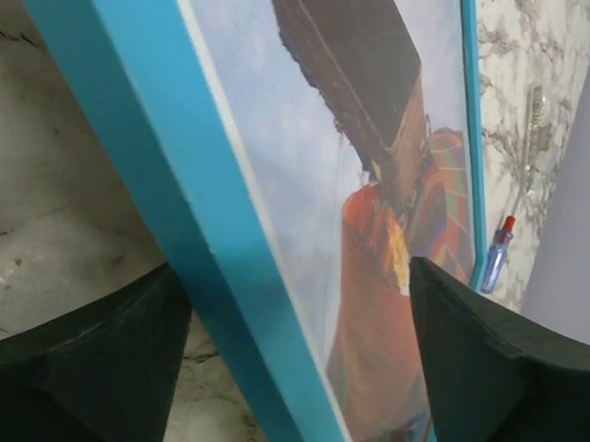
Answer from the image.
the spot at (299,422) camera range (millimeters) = 177
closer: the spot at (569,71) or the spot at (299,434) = spot at (299,434)
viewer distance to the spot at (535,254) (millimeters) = 762
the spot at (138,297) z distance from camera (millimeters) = 108
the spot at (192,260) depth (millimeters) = 143
